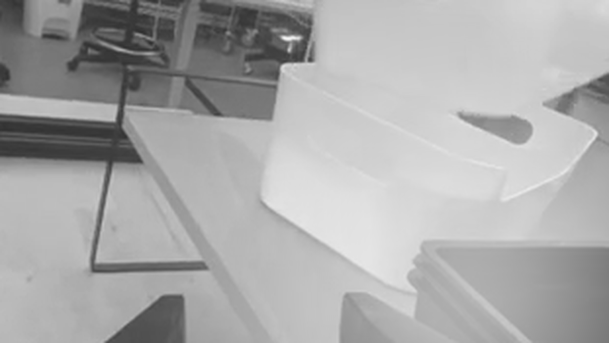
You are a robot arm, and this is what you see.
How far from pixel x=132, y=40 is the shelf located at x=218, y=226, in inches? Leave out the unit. 128.8
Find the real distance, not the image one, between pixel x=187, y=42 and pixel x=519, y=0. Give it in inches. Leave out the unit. 105.6
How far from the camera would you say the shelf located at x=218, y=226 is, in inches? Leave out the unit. 13.6
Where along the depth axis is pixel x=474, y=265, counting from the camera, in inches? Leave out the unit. 10.5
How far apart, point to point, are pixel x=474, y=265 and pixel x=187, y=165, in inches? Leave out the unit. 8.1
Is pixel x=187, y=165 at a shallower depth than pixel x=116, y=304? yep
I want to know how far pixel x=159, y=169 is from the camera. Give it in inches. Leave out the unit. 15.4
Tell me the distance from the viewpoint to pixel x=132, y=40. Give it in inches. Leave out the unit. 133.9
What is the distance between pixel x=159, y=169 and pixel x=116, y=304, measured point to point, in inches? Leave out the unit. 6.0
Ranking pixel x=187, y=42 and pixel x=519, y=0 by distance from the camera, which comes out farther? pixel x=187, y=42
